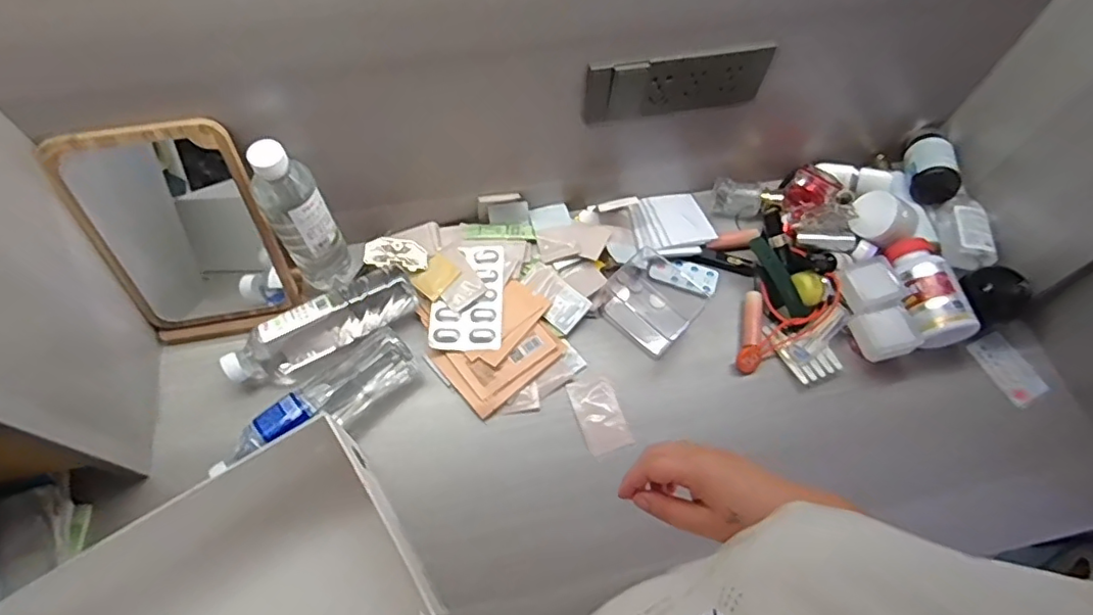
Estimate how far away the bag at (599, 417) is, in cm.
66.5
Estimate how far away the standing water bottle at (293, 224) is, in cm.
63.8
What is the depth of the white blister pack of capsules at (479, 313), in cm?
70.3
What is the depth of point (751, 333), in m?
0.701
